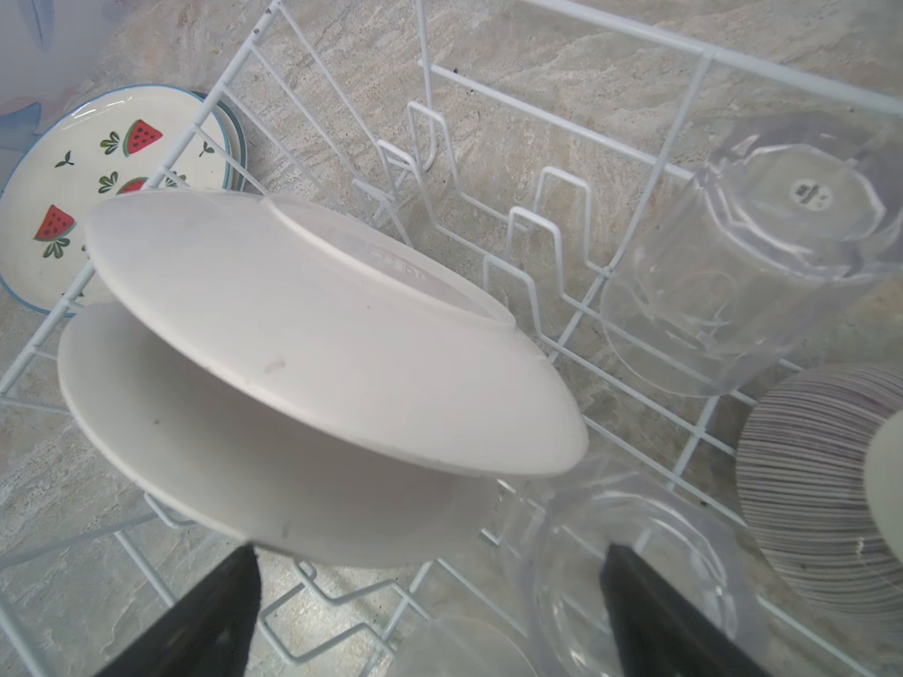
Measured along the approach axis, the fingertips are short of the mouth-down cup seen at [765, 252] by 6.5 cm.
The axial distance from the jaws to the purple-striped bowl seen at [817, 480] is 5.1 cm.
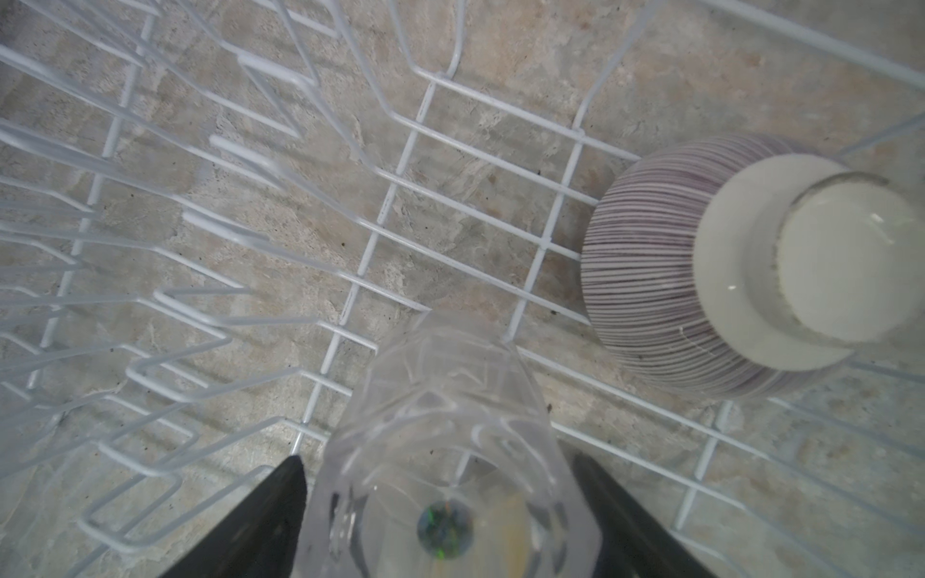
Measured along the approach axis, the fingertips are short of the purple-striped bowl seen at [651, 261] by 5.2 cm.
